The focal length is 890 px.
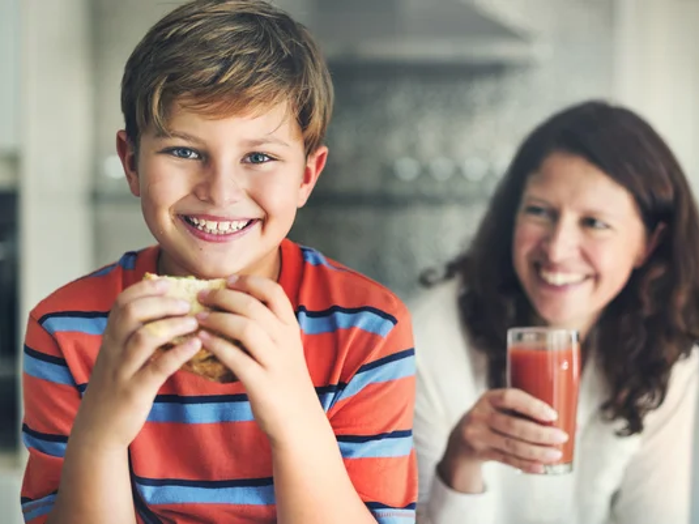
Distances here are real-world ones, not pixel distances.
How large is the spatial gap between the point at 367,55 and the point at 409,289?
609 mm

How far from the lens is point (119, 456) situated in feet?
2.23

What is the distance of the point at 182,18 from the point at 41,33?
56.0 inches

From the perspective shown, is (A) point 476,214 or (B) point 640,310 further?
(A) point 476,214

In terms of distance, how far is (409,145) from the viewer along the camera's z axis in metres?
2.32

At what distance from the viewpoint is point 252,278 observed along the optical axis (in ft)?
2.18

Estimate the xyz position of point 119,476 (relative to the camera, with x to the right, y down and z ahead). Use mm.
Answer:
(-177, 165, 689)

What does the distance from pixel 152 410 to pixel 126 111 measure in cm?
26

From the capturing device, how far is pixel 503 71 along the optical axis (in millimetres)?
2300

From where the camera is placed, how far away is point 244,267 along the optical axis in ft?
2.48

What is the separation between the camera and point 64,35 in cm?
208

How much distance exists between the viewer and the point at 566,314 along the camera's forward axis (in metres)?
1.14

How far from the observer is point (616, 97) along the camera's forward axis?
2.24 metres

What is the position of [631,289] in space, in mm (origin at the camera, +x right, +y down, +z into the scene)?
(381, 37, 1193)

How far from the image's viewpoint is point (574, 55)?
7.44 feet

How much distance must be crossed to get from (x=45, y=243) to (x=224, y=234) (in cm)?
141

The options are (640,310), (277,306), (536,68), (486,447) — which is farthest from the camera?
(536,68)

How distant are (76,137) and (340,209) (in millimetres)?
675

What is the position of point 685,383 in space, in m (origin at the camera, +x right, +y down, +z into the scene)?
(0.44, 0.16, 1.16)

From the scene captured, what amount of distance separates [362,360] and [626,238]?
0.52 m

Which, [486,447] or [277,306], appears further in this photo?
[486,447]

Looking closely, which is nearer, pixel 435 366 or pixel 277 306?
pixel 277 306

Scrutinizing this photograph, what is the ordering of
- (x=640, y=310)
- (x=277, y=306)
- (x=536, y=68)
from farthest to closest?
(x=536, y=68) > (x=640, y=310) > (x=277, y=306)
